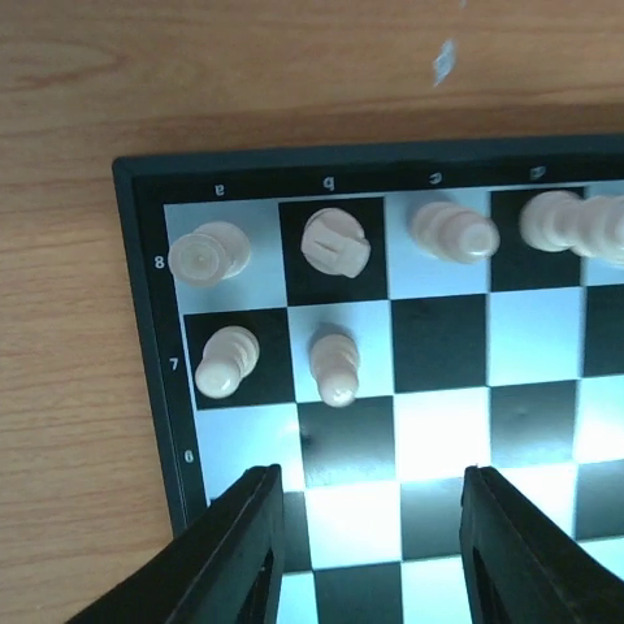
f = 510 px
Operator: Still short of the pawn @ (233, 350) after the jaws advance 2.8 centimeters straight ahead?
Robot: Yes
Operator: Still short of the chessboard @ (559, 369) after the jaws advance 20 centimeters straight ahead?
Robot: No
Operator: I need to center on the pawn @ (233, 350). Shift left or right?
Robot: left
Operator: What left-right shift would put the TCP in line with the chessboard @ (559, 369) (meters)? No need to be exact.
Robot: right 0.06
